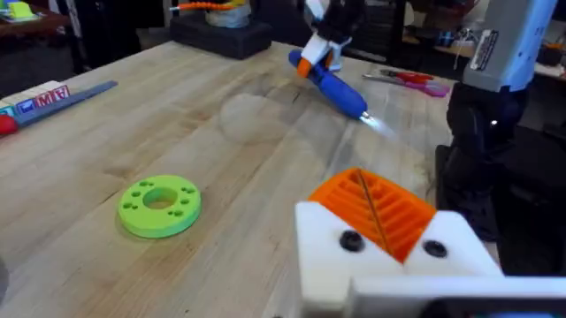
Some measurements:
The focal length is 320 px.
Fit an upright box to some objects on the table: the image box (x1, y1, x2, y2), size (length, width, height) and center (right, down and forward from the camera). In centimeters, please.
1. green plastic disc: [119, 175, 202, 238], [8.4, 8.0, 2.1], [-13.8, 5.6, 36.7] cm

